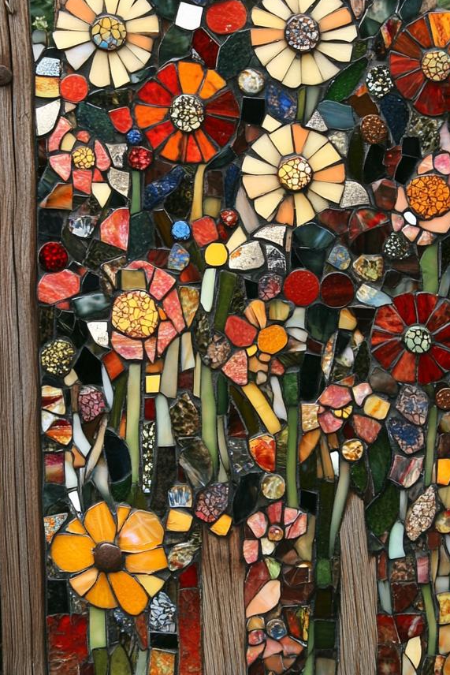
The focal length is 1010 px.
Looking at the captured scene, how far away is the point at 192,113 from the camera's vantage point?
1813mm

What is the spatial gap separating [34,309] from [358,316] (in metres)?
0.60

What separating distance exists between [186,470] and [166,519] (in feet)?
0.33

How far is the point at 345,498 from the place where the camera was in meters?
1.92

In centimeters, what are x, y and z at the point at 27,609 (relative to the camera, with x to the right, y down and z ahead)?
(-37, 52, 192)

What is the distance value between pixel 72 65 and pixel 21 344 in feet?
1.68

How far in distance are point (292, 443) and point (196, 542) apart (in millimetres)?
262

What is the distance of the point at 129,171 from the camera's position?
1830 millimetres

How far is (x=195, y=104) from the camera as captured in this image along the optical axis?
1.81 meters

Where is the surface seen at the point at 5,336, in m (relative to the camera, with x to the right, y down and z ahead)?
(-0.40, 0.00, 1.86)

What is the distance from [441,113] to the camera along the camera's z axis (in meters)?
1.83

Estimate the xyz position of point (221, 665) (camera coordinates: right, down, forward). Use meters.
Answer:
(-0.01, 0.63, 1.93)

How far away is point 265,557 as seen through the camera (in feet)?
6.30

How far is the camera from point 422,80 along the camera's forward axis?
5.96ft

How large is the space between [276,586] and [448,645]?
36cm

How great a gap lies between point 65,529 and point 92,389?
27cm

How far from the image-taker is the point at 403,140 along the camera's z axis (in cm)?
184

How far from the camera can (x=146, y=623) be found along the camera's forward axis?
192cm
